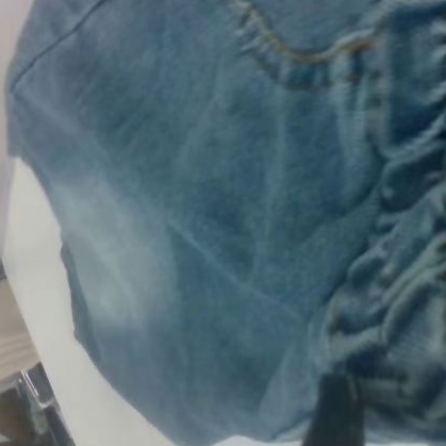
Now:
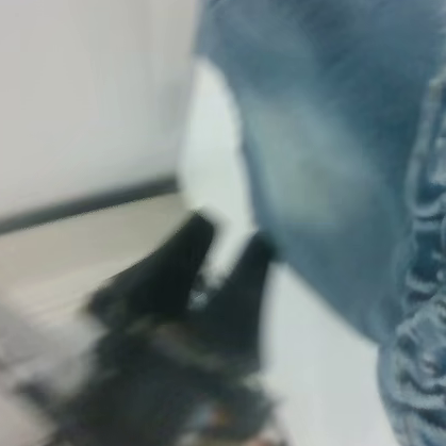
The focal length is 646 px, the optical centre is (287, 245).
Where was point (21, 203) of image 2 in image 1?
out of view
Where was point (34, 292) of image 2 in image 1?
out of view
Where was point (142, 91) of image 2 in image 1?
out of view
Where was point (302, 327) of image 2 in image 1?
[127, 427]
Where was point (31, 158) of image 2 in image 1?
out of view
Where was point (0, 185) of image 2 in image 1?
out of view
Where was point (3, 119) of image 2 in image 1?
out of view
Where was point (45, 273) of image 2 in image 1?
out of view
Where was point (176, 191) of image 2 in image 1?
out of view
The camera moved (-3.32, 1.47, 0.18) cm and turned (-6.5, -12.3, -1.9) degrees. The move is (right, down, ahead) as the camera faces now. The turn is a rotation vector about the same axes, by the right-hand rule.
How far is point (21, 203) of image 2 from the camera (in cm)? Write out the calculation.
Same point in image 1: out of view, so can't triangulate
Depth ≈ 92.4 cm
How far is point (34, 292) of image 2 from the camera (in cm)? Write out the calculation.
Same point in image 1: out of view, so can't triangulate
Depth ≈ 95.1 cm
